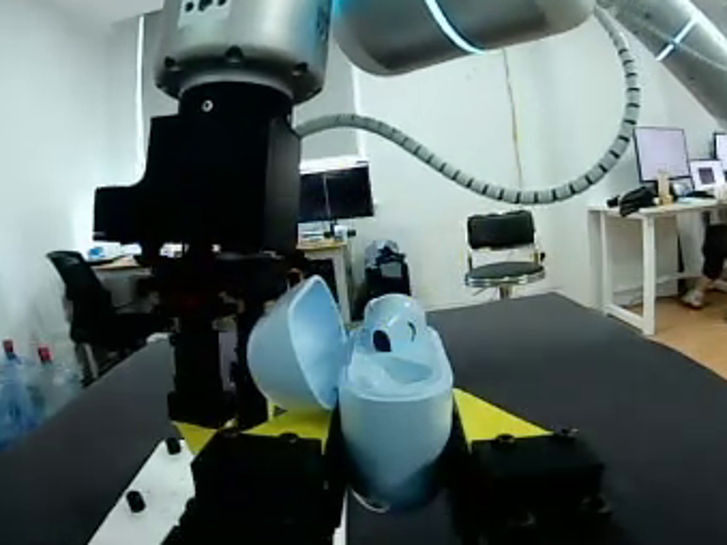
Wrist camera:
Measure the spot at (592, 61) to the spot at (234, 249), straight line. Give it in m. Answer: 3.05 metres
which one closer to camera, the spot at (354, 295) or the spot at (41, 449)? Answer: the spot at (41, 449)
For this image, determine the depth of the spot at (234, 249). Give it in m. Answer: 0.20 metres
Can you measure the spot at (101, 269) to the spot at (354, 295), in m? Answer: 1.51 metres
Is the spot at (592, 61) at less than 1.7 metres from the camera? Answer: nope
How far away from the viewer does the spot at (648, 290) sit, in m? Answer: 2.02 metres
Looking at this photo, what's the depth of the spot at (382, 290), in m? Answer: 2.57 metres
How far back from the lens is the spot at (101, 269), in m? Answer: 2.29 metres
